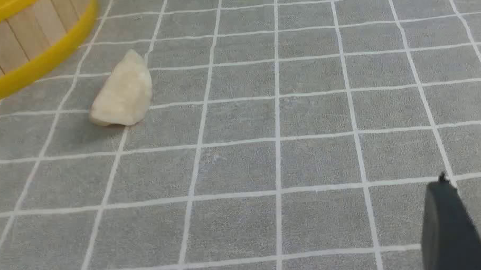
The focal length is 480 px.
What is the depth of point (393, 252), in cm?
23.8
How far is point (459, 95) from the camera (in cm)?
31.8
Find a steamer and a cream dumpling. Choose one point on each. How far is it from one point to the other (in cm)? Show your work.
Steamer: pixel (22, 13), depth ≈ 32.9 cm
Cream dumpling: pixel (120, 93), depth ≈ 30.7 cm
Gap across the image ≈ 9.2 cm
Depth gap = 32.9 − 30.7 = 2.2 cm
Straight-line distance = √(gap across the image² + depth gap²) = √(9.2² + 2.2²) = 9.5 cm
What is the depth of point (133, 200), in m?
0.269
